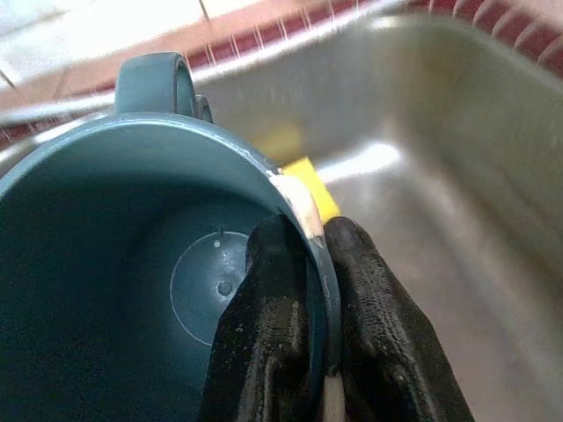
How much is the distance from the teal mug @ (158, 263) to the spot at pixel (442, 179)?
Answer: 25.6 cm or so.
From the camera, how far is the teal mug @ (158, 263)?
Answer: Looks like 13.8 cm.
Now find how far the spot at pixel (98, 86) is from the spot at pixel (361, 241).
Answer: That's roughly 27.6 cm.
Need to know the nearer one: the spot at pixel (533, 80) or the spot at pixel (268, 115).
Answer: The closer one is the spot at pixel (533, 80).
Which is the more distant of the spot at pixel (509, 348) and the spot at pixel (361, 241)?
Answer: The spot at pixel (509, 348) is deeper.
